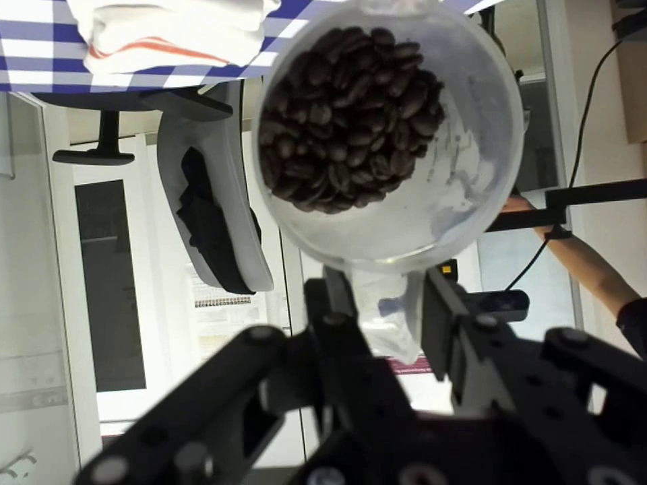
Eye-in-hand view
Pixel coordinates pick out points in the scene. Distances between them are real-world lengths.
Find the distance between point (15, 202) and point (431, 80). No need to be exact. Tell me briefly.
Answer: Just about 2.2 m.
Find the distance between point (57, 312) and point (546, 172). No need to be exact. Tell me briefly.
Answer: Just about 2.4 m.
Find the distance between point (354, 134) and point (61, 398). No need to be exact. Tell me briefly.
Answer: Just about 2.5 m.
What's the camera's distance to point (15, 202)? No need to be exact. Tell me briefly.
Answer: Around 2.0 m.
